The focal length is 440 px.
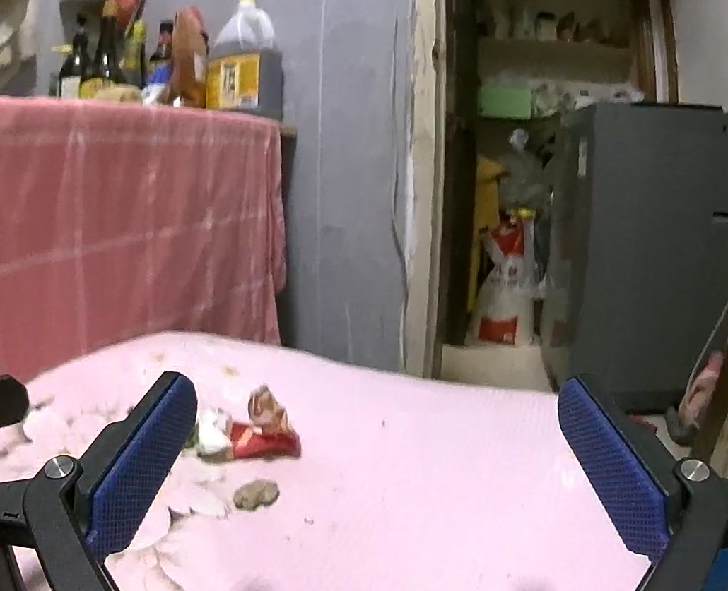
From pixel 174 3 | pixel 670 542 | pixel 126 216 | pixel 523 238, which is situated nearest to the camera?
pixel 670 542

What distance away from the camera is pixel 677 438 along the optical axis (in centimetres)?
90.3

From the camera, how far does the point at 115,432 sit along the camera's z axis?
81 mm

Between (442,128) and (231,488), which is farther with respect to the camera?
(442,128)

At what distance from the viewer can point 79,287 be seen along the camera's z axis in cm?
36.1

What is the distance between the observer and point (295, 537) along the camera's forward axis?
0.617 ft

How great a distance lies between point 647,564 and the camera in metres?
0.145

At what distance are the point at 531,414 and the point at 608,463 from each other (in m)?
0.233

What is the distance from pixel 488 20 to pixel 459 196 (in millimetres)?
925

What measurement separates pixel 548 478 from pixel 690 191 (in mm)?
1002

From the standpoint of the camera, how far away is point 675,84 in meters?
1.273

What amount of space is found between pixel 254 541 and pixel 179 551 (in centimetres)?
3.7

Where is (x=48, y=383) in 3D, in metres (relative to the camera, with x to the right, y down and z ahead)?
(-0.265, 0.082, 0.291)

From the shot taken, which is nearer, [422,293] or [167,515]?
[167,515]

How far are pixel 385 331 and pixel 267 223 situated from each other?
28.8 cm

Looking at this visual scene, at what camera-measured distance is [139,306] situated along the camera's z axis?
0.448 meters

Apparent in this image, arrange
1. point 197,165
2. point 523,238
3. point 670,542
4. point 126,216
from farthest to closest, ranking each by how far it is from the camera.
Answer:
1. point 523,238
2. point 197,165
3. point 126,216
4. point 670,542

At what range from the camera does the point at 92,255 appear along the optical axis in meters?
0.370

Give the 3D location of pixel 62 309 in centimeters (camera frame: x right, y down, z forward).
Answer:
(-28.9, 2.2, 34.6)

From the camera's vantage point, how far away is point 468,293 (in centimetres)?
160.6

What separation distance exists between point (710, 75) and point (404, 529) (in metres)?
1.601

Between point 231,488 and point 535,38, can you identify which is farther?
point 535,38

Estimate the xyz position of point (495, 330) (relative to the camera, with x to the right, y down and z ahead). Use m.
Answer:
(0.496, 0.138, 1.601)
